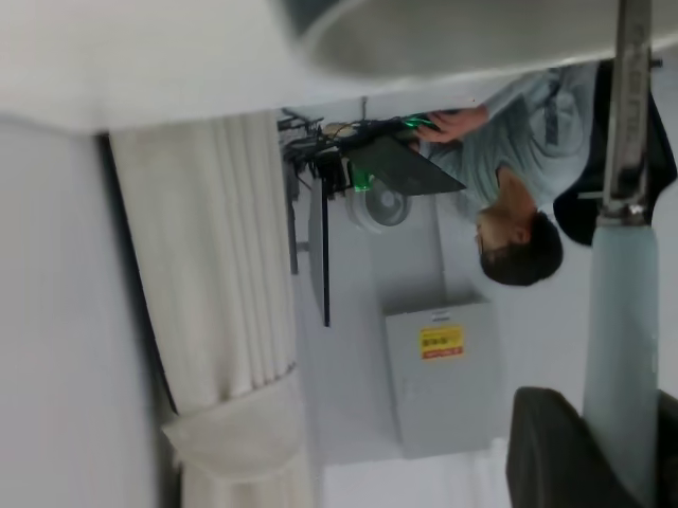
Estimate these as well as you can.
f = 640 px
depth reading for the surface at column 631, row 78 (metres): 0.11
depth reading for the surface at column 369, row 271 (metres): 3.52
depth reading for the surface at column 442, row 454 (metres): 3.56
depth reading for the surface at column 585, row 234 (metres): 2.67
